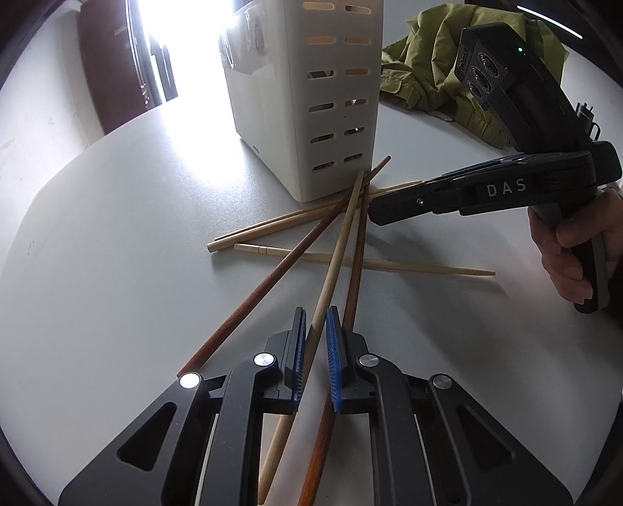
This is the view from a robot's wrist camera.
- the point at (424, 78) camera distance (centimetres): 33.7
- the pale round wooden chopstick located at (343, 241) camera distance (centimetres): 15.3
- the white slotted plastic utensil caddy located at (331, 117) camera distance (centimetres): 13.7
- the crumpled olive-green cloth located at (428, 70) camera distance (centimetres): 35.6
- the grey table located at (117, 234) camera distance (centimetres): 18.4
